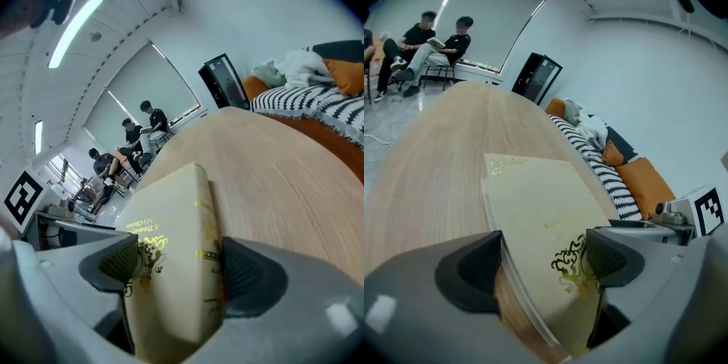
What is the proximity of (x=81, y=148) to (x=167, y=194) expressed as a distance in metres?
5.108

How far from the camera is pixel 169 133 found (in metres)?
2.302

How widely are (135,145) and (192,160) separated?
239.1cm

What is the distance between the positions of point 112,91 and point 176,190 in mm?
3725

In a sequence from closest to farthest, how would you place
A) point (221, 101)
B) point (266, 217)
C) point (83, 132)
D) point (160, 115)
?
point (266, 217)
point (221, 101)
point (160, 115)
point (83, 132)

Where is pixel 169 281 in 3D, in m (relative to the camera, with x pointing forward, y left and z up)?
(0.060, 0.009, -0.071)

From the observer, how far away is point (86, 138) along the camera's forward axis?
113.73 inches

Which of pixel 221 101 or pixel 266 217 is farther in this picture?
pixel 221 101

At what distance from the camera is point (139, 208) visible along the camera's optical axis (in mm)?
134

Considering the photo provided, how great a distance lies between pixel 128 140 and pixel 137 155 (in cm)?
76.0

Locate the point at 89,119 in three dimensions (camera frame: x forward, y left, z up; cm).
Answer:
(259.9, 308.5, 210.8)

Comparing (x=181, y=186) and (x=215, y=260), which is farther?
(x=181, y=186)

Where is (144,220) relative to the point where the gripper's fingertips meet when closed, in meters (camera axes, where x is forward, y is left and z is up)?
(0.011, 0.033, 0.009)

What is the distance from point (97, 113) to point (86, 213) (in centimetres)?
306.1

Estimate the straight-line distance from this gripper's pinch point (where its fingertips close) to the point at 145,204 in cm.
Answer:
5.2

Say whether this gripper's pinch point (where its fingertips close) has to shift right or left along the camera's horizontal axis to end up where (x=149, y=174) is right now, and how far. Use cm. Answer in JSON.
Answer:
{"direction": "left", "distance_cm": 12.1}

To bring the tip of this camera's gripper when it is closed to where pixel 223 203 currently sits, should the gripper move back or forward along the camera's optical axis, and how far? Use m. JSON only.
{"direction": "forward", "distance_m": 0.030}

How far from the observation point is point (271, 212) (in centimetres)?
8.9

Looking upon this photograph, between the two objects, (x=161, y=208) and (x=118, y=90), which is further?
(x=118, y=90)

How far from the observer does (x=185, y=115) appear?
2.492 metres

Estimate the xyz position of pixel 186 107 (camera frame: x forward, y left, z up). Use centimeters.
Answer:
(238.0, -10.9, 186.0)

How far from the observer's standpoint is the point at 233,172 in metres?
0.162

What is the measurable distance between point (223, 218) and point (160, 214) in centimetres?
7.3

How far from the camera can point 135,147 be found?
2277 millimetres

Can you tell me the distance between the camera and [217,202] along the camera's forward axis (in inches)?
5.59

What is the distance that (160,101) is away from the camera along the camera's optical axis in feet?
7.585

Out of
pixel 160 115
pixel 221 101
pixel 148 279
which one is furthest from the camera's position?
pixel 160 115
